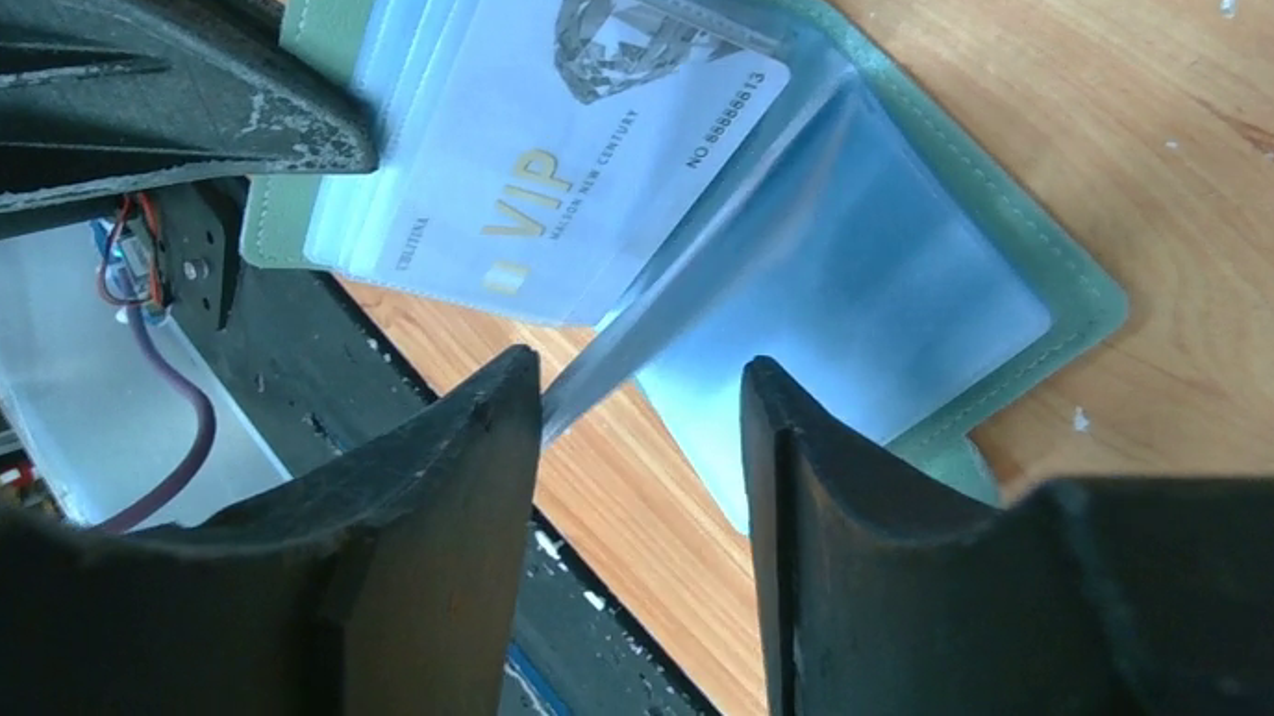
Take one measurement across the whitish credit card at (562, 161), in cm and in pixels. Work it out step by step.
True span ≈ 5.0 cm
Opposite edges: (436, 109), (684, 212)
Apparent span = √((684 − 436)² + (212 − 109)²) = 269 px
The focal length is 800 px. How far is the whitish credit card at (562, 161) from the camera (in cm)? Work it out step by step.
Distance = focal length × true span ÷ apparent span = 800 × 5.0 ÷ 269 = 14.9 cm
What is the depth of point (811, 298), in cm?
16.0
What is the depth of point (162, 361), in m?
0.399
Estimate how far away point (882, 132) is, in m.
0.143
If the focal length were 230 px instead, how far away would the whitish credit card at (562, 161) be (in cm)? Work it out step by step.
Distance = focal length × true span ÷ apparent span = 230 × 5.0 ÷ 269 = 4.3 cm
